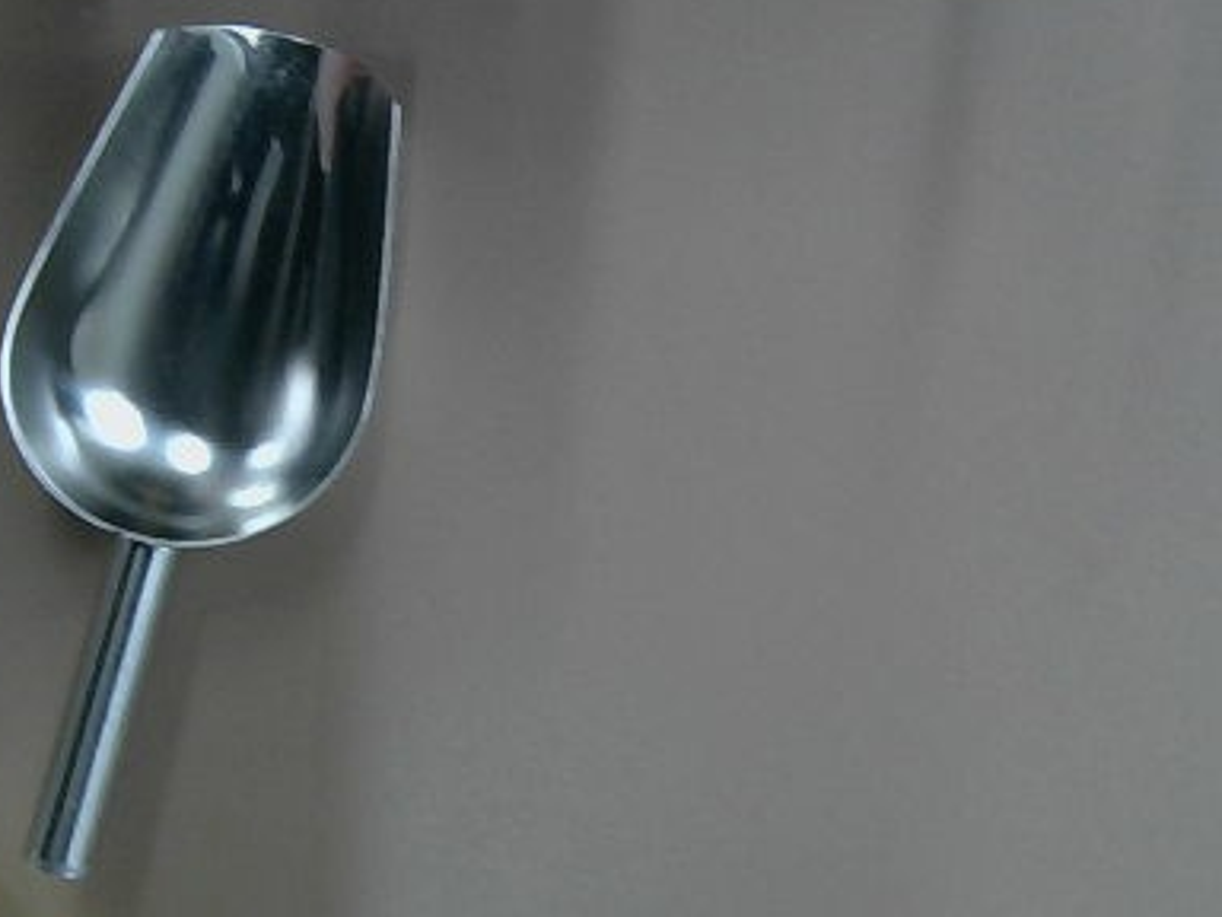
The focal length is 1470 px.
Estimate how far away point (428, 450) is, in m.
0.454
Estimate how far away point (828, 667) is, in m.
0.466
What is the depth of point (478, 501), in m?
0.456
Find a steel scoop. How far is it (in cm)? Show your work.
Location: (192, 326)
Opposite edges: (2, 366), (295, 513)
Size in the image = sqrt((295 - 2)^2 + (513 - 366)^2) = 328 px
Real size: about 9.1 cm
Distance from the camera = focal length * real size / size in the image = 1470 * 9.1 / 328 = 40.8 cm
